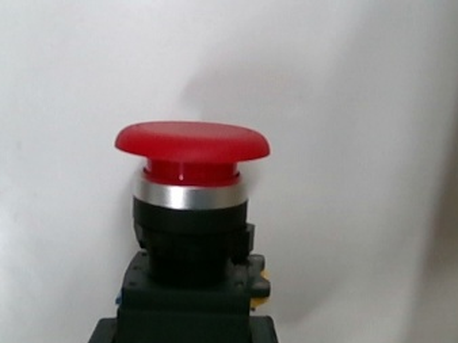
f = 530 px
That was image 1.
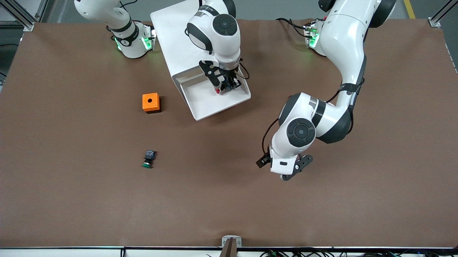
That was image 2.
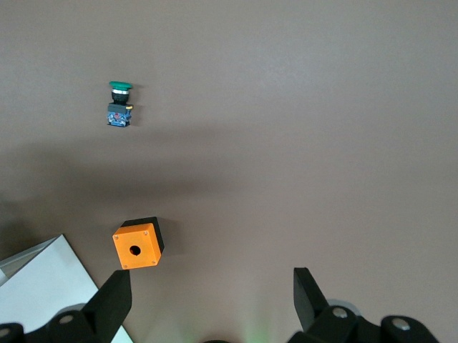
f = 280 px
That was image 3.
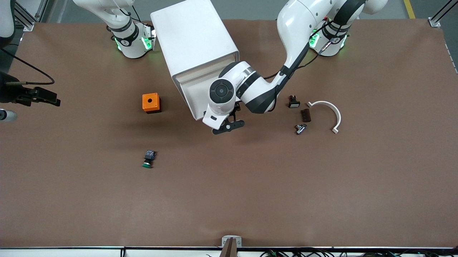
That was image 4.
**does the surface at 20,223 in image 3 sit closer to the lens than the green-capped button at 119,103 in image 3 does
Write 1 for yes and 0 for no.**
0

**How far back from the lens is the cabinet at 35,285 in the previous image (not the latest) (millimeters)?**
484

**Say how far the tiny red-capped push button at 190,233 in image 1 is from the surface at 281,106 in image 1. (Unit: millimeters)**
61

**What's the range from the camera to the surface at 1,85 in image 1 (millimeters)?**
162

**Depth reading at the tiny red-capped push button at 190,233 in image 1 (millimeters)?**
129

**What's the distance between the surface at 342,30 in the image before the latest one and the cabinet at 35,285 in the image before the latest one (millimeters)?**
704

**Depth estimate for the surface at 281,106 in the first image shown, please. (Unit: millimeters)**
170

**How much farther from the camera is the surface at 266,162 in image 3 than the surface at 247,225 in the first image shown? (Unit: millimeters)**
406

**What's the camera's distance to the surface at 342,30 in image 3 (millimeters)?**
483

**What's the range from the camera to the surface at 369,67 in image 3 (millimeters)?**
500

